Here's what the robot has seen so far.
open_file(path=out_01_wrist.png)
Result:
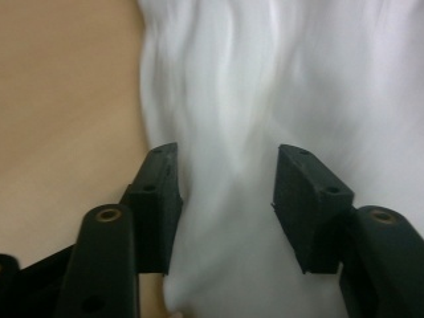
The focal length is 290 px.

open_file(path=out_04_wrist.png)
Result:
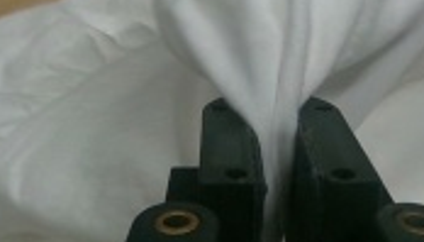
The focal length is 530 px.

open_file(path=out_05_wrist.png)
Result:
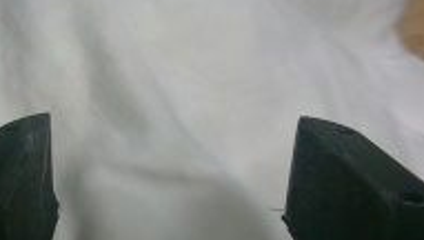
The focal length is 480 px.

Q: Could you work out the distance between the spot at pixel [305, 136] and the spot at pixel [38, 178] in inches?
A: Around 2.1 in.
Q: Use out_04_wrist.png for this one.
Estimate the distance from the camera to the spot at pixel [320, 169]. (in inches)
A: Around 3.1 in.
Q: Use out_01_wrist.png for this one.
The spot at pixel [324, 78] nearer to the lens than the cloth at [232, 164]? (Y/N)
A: N.
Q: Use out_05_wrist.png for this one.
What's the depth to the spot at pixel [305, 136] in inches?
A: Around 4.0 in.
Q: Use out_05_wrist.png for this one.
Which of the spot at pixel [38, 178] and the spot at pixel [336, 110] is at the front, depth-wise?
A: The spot at pixel [38, 178].
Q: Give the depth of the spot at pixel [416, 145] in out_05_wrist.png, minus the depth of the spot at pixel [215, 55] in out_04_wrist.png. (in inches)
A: 6.2 in.
